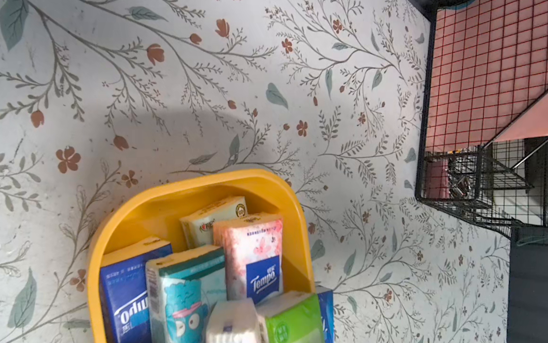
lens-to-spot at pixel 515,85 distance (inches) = 18
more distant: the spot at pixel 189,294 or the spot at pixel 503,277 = spot at pixel 503,277
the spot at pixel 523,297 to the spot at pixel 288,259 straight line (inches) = 27
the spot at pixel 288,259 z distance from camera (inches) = 10
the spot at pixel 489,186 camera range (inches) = 25
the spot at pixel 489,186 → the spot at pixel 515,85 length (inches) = 9
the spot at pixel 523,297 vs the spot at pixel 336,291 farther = spot at pixel 523,297
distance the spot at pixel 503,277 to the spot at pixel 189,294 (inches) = 28
